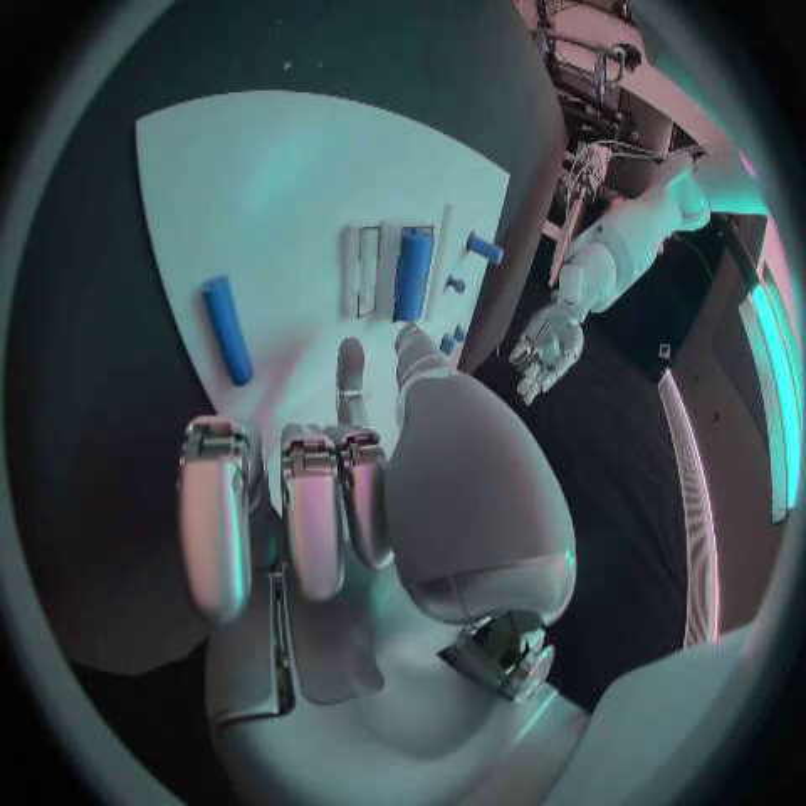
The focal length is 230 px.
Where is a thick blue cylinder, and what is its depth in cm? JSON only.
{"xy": [217, 293], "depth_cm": 8.0}
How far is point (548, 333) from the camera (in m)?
0.326
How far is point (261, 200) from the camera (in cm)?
8.5
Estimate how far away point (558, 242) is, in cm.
110.3
